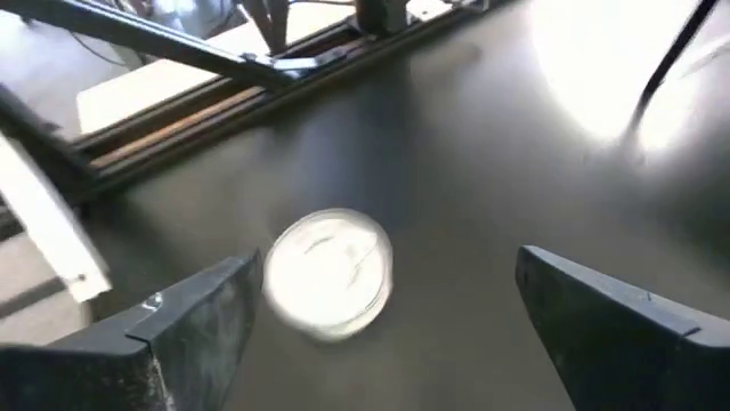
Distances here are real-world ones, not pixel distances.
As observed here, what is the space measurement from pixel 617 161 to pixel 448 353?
0.729 feet

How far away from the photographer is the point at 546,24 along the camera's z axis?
1.428 ft

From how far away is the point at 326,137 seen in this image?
387 millimetres

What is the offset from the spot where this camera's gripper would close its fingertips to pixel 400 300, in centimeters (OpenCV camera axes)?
(1.7, 5.3, 17.1)

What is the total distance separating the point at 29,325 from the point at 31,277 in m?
0.053

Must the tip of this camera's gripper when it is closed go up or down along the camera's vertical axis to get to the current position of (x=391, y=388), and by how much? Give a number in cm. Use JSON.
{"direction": "down", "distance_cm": 10.4}

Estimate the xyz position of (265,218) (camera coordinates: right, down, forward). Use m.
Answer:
(-0.092, 0.012, 0.345)

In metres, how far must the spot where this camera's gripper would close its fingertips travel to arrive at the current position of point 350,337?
0.180

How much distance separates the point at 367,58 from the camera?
0.442m

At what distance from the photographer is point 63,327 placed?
31.4 centimetres

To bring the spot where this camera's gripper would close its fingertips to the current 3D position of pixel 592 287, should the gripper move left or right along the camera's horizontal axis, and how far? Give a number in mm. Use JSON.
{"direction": "right", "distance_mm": 37}

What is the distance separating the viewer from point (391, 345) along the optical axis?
0.864ft

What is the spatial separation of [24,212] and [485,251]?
0.370 meters

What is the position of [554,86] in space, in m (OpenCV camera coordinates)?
(0.194, -0.122, 0.378)

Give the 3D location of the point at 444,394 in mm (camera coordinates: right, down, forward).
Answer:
(52, 123, 242)

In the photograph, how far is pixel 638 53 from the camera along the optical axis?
387 millimetres

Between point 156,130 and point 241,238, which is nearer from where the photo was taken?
point 241,238

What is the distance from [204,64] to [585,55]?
38.9cm

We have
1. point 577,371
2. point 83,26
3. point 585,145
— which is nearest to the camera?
point 577,371

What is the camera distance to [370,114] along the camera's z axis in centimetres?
39.6

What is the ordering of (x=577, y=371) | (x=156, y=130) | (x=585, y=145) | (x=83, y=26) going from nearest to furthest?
(x=577, y=371) → (x=83, y=26) → (x=585, y=145) → (x=156, y=130)

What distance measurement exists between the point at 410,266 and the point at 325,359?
0.093 m

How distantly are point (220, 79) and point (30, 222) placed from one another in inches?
8.80

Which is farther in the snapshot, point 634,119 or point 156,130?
point 156,130

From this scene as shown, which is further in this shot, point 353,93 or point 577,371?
point 353,93

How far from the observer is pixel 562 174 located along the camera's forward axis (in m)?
0.319

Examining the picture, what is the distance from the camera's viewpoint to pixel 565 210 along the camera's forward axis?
0.986ft
